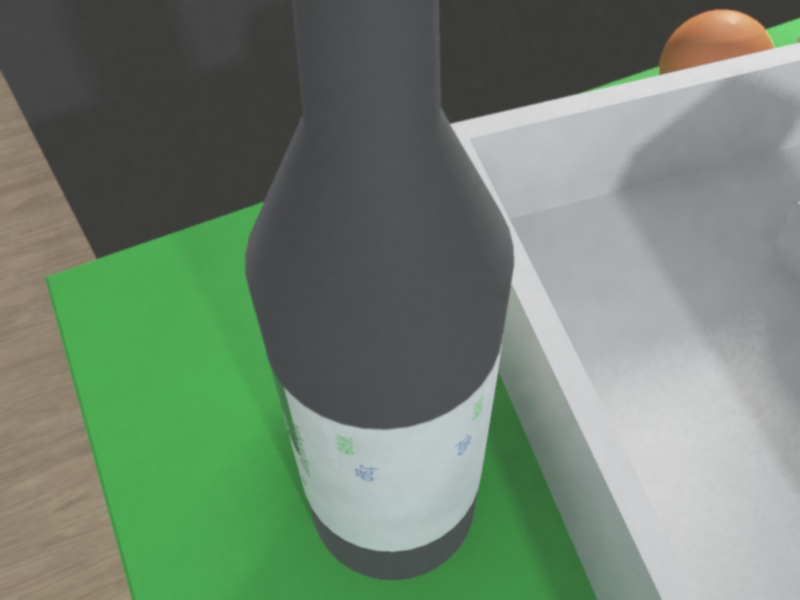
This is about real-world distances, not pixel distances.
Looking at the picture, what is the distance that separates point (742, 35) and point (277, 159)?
574 mm

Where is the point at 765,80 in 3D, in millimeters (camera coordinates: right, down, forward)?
(194, -117, 453)

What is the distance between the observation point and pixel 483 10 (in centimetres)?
90.9

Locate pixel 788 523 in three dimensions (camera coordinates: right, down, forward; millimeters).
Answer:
(174, 100, 381)

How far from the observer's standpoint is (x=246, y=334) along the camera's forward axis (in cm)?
44.5

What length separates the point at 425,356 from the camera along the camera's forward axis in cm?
21.9

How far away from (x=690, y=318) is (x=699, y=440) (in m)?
0.070

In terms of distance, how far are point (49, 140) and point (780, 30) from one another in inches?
24.83

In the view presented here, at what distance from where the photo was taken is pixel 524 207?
478 millimetres

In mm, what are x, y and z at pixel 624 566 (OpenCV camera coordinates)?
(85, 101, 322)

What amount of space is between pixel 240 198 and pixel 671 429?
0.667m

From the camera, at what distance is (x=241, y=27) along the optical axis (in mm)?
796

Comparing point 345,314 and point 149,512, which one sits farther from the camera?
point 149,512

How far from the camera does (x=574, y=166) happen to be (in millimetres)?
462

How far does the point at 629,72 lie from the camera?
109.7 cm

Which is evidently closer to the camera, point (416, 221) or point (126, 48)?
point (416, 221)

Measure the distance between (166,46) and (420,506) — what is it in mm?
606

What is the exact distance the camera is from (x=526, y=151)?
0.440 meters

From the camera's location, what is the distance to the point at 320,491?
31.2cm

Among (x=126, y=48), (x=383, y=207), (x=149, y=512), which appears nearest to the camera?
(x=383, y=207)

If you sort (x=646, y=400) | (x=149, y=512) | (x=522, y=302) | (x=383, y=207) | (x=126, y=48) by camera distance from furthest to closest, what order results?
(x=126, y=48) → (x=646, y=400) → (x=149, y=512) → (x=522, y=302) → (x=383, y=207)

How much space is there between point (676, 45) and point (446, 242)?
0.351m
